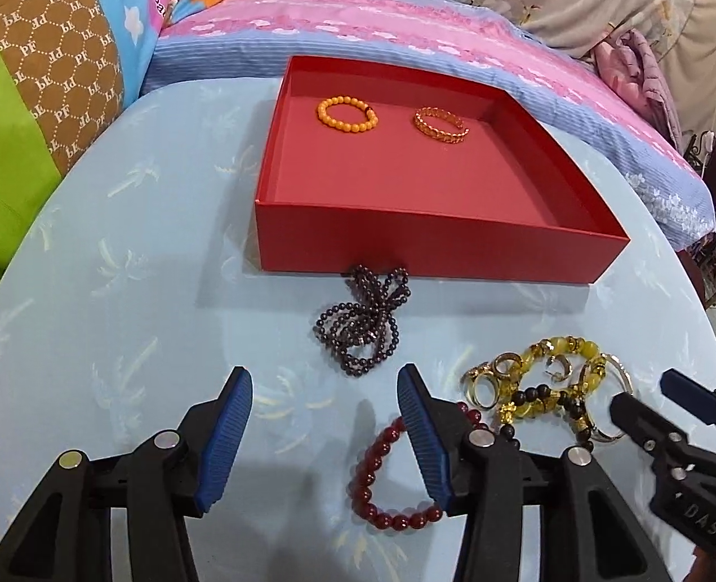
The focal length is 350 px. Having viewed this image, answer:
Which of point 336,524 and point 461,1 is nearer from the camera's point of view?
point 336,524

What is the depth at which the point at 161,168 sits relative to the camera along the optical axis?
224 mm

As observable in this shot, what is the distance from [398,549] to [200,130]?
330 mm

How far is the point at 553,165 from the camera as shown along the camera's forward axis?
0.845 feet

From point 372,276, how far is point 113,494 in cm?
14.9

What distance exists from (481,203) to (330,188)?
0.116 metres

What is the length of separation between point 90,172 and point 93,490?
26.8 cm

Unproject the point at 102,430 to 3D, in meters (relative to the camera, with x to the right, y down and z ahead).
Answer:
(-0.115, 0.066, 0.118)

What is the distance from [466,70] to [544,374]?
417mm

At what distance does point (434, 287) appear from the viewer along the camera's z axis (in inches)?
7.74

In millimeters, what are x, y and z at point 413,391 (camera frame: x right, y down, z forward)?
(18, 32, 105)

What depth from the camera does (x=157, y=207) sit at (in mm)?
200

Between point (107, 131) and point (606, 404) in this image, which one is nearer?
point (606, 404)

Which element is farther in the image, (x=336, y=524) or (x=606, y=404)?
(x=606, y=404)

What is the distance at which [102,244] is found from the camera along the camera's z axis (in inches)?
6.87

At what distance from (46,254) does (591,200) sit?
0.394 m

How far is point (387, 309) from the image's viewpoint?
0.173 metres

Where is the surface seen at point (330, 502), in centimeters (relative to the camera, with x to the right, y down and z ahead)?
(-0.9, 8.8, 12.4)

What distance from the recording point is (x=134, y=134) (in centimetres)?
24.8

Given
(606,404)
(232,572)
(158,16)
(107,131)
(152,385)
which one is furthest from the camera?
(158,16)

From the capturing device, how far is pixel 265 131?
0.883 feet

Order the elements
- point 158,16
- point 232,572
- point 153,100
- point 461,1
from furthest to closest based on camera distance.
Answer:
point 461,1 → point 158,16 → point 153,100 → point 232,572

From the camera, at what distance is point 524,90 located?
16.09 inches
